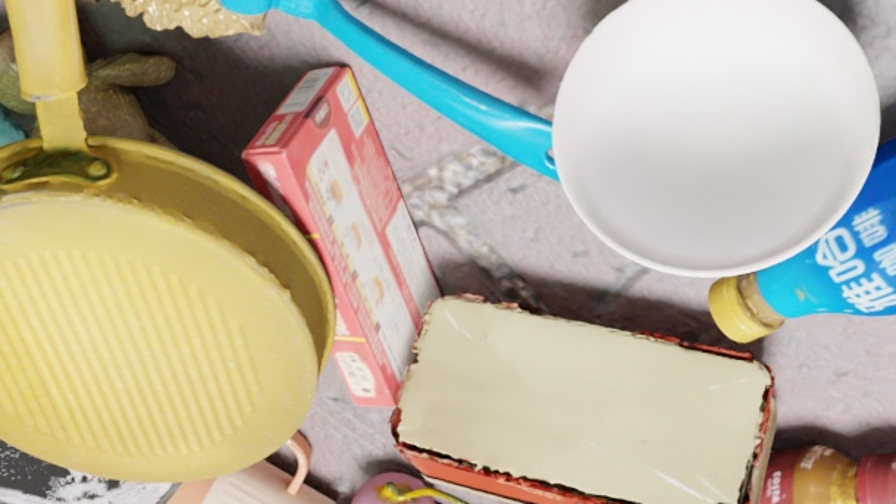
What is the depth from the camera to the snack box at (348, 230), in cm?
64.5
